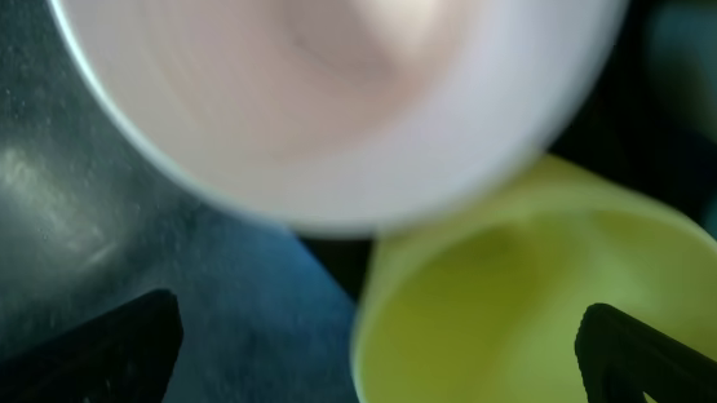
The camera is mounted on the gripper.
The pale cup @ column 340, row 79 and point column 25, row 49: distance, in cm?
Around 11.4 centimeters.

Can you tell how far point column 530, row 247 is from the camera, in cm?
It's about 16.9 centimeters away.

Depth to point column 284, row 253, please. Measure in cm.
Roughly 17.7 centimeters.

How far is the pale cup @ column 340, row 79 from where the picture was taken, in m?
Somewhere near 0.142 meters.

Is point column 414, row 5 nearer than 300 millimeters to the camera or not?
Yes

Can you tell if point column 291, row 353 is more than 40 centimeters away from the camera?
No

